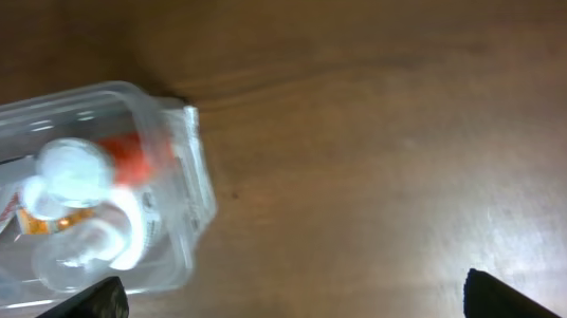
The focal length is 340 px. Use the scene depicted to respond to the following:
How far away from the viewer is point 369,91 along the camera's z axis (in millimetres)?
276

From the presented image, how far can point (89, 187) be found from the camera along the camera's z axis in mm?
162

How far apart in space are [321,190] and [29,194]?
0.674 ft

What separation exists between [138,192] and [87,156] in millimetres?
58

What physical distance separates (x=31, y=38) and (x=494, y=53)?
382mm

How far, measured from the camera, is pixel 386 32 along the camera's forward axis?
0.873ft

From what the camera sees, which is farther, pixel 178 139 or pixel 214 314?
pixel 214 314

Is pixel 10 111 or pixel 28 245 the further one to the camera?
pixel 28 245

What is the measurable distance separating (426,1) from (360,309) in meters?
0.265

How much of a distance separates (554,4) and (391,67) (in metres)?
0.120

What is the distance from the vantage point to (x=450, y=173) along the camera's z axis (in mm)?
281

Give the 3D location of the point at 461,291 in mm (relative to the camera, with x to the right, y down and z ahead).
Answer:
(158, 117, 300)

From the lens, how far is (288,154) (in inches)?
11.53

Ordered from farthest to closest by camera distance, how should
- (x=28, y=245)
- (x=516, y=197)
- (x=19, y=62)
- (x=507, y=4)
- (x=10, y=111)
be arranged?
(x=28, y=245)
(x=19, y=62)
(x=516, y=197)
(x=507, y=4)
(x=10, y=111)

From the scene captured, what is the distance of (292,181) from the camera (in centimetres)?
29.7

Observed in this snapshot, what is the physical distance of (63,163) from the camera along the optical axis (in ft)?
0.526

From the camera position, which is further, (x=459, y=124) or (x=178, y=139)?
(x=459, y=124)

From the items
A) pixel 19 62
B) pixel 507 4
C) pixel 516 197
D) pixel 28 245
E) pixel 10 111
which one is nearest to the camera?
pixel 10 111

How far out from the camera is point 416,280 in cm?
30.2

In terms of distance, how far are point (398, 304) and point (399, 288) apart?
1.6 centimetres

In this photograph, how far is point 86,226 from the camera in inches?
7.50

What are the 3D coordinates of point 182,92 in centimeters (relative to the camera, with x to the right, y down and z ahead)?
(-8.6, -5.6, 29.2)

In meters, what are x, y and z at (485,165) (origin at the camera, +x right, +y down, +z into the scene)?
(0.163, 0.005, 0.277)
